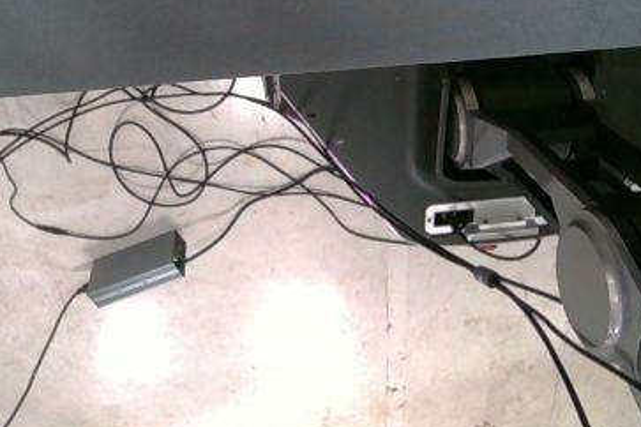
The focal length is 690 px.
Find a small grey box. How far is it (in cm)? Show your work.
Position in the image: (136, 269)
Endpoints: (85, 288), (183, 250)
Apparent size = √((183 − 85)² + (288 − 250)²) = 105 px
Actual size ≈ 24.0 cm
Distance from the camera = focal length × actual size ÷ apparent size = 690 × 24.0 ÷ 105 = 157.7 cm
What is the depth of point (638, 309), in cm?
48.4
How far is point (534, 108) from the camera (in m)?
0.85
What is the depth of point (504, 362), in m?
1.80
